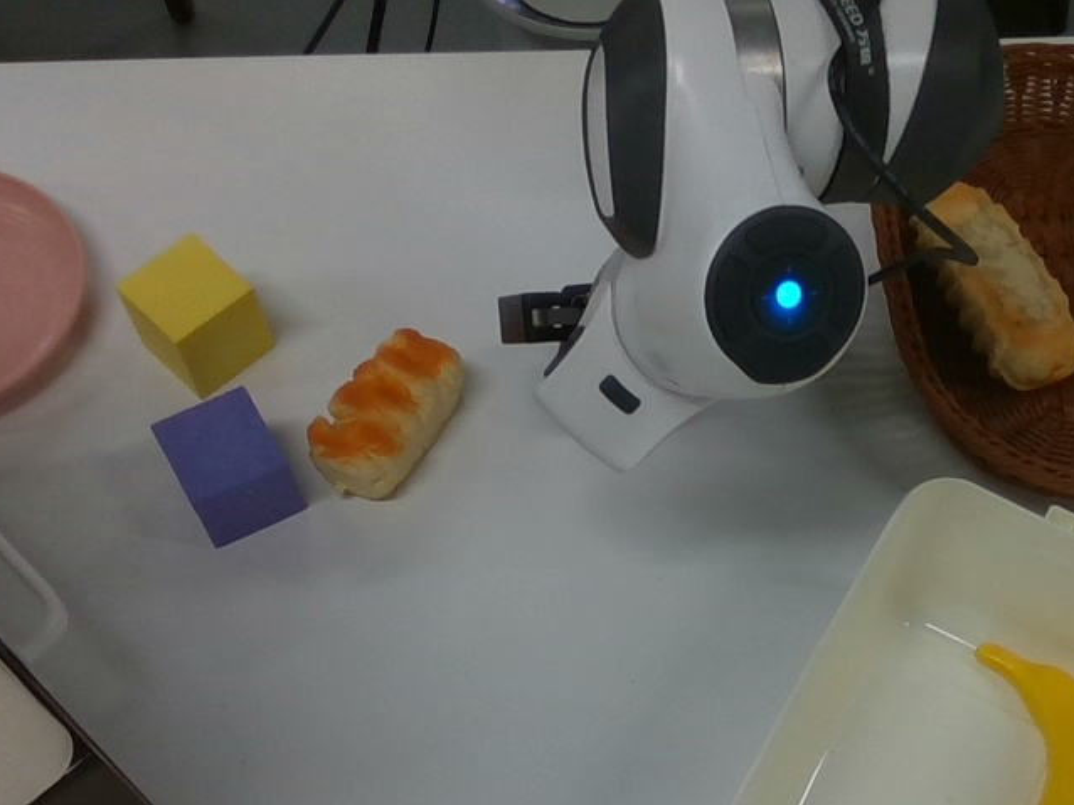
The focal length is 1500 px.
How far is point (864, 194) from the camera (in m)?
0.672
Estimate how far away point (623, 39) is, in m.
0.621
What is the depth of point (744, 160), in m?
0.602
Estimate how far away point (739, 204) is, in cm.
59.3
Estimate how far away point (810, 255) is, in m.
0.600
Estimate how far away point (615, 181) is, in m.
0.633
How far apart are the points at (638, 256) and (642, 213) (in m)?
0.030
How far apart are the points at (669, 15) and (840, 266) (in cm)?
12.5
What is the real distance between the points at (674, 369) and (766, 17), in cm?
14.9
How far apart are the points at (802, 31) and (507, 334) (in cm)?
29.5
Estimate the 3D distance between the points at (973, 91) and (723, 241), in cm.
13.9
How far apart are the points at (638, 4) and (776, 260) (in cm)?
13.0
